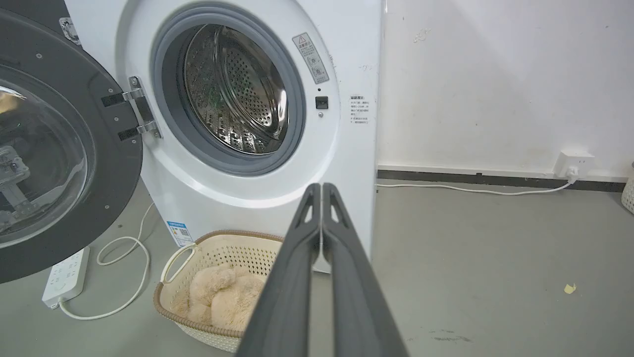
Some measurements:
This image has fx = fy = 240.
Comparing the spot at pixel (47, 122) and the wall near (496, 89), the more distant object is the wall near (496, 89).
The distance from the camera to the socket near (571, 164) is 0.822 metres.
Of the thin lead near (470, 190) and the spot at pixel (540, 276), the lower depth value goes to the spot at pixel (540, 276).
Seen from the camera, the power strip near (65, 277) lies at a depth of 0.716 metres.
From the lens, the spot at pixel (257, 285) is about 0.563 metres away.
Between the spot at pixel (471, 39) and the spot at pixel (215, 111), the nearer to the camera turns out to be the spot at pixel (215, 111).
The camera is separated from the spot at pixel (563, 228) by 0.744 metres.
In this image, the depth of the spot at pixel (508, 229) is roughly 0.769 metres.
